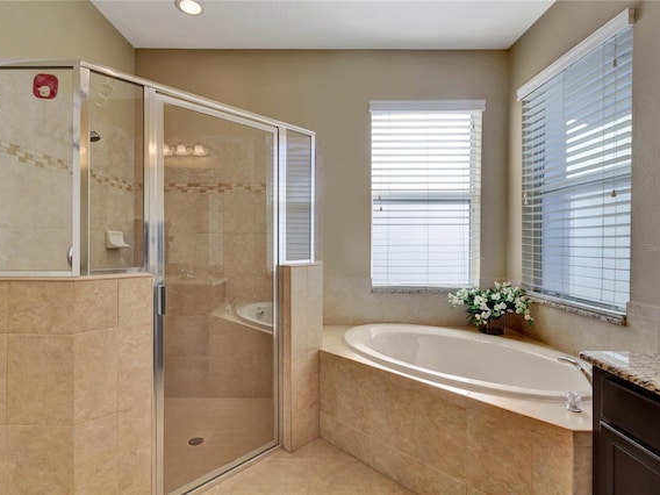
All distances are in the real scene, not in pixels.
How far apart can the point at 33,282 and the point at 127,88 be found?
0.84 m

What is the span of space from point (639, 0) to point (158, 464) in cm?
300

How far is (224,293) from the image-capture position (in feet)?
5.95

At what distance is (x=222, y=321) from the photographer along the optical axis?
182 cm

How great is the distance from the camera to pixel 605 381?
1.04 metres

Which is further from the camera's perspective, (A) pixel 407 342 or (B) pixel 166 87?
(A) pixel 407 342

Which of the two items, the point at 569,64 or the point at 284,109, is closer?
the point at 569,64

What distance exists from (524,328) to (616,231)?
97cm

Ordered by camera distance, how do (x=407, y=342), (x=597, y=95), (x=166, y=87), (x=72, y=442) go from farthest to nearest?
(x=407, y=342) → (x=597, y=95) → (x=166, y=87) → (x=72, y=442)

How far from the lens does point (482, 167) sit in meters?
2.60

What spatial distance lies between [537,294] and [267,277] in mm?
1772

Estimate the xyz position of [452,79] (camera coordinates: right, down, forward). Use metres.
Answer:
(0.92, -1.27, 2.58)

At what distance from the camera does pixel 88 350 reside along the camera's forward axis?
1226 mm

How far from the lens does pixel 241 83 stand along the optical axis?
2.56m

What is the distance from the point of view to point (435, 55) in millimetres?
2569

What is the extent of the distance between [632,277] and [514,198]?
3.48ft

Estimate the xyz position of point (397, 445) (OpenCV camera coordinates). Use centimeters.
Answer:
(33, 97, 166)

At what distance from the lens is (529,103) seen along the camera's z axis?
7.78 feet

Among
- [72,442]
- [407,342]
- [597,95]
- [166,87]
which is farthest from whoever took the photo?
[407,342]

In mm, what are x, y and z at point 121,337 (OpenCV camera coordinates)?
(-827, 356, 1299)

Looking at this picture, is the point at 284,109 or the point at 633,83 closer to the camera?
the point at 633,83

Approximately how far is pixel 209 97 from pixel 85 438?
2.30 m

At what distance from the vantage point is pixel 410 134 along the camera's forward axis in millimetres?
2581
